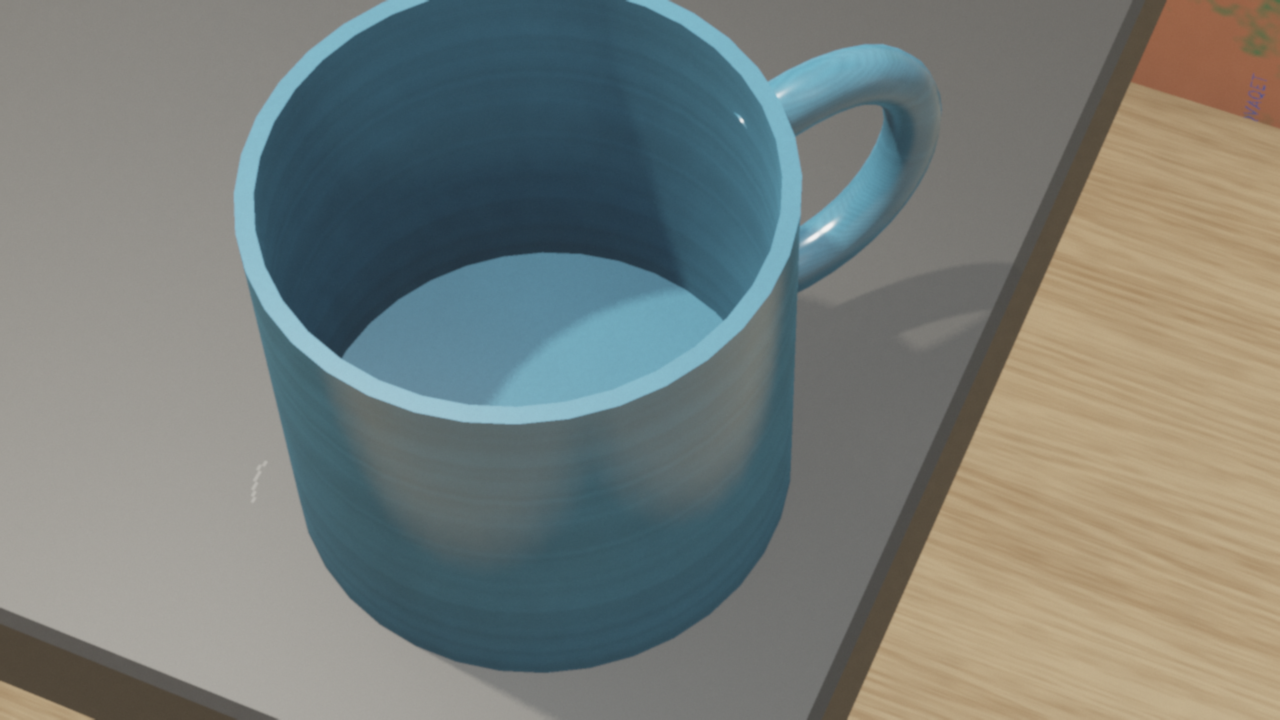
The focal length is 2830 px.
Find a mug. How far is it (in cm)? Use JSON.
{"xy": [546, 281], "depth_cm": 51.4}
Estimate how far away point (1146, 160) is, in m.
1.453
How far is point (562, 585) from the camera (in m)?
0.451
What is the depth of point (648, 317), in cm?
50.9
